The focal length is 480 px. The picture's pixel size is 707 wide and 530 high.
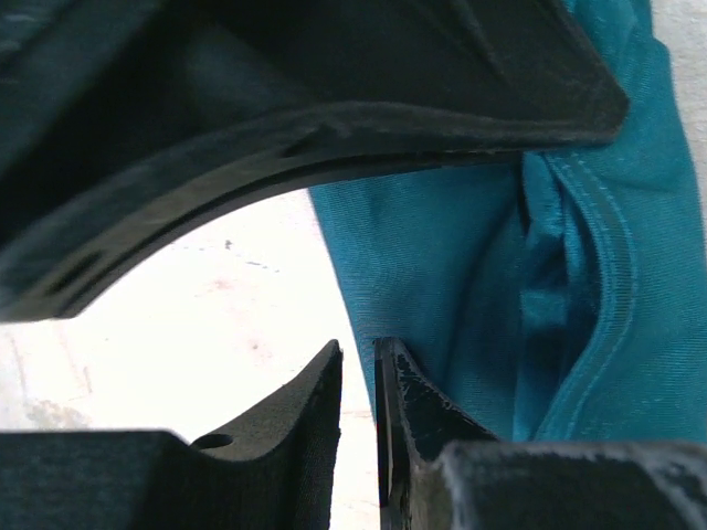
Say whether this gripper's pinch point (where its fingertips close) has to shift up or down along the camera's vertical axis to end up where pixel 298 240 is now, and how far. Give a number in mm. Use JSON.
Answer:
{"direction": "up", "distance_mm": 36}

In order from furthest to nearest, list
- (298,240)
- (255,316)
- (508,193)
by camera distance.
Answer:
(255,316)
(298,240)
(508,193)

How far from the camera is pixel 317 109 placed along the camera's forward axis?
0.204ft

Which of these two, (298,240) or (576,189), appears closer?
(576,189)

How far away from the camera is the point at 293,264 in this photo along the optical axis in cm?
18.2

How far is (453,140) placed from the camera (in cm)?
8.2

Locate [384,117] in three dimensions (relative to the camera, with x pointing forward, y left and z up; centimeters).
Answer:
(7.0, -0.5, 2.2)

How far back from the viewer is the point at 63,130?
0.047 metres

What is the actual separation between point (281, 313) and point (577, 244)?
4.76 inches

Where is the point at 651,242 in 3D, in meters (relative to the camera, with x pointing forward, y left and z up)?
(0.098, -0.064, 0.005)

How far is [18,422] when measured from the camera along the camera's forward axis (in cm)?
35.2

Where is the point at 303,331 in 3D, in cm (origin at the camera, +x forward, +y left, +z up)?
(18.7, 1.9, -2.6)

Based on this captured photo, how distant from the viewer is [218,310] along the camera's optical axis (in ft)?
0.691

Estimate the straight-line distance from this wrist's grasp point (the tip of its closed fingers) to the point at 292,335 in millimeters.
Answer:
51

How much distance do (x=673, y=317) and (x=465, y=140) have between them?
2.54 inches

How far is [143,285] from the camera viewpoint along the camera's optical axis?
23.6 cm

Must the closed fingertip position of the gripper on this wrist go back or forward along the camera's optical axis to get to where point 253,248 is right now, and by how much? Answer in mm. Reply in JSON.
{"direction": "forward", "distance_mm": 43}

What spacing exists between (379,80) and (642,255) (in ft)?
0.221

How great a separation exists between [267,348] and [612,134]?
0.492ft

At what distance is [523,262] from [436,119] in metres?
0.066

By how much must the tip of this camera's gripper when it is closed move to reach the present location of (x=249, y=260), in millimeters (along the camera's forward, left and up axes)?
(46, 45, 28)

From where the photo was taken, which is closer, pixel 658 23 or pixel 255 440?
pixel 255 440

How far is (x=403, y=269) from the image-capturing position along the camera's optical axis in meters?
0.139

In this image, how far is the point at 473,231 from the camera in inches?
5.22

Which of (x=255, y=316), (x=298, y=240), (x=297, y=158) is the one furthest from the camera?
(x=255, y=316)

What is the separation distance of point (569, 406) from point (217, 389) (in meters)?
0.166

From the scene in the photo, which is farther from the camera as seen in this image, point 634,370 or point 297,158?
point 634,370
